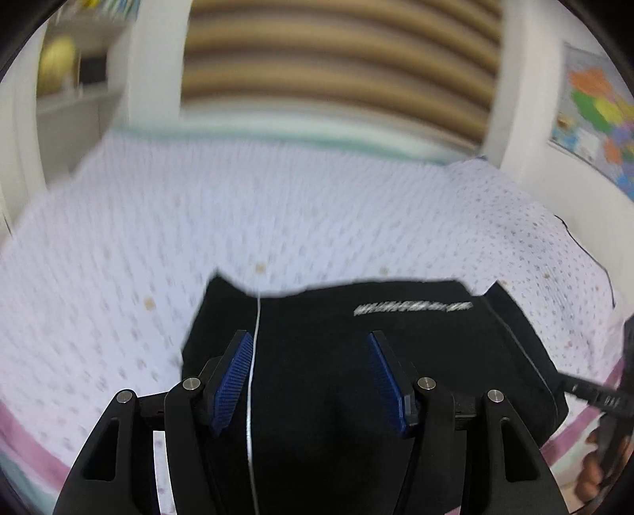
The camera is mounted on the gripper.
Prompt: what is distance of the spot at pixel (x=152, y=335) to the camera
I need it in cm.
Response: 27.6 centimetres

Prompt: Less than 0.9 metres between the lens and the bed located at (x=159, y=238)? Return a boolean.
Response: True

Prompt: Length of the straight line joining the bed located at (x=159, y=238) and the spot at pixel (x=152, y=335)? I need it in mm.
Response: 228 millimetres

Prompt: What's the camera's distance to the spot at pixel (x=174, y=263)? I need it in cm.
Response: 38.1 centimetres

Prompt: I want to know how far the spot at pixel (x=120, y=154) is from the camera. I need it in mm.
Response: 658 millimetres

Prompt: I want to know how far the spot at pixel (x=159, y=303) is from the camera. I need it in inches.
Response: 12.5 inches

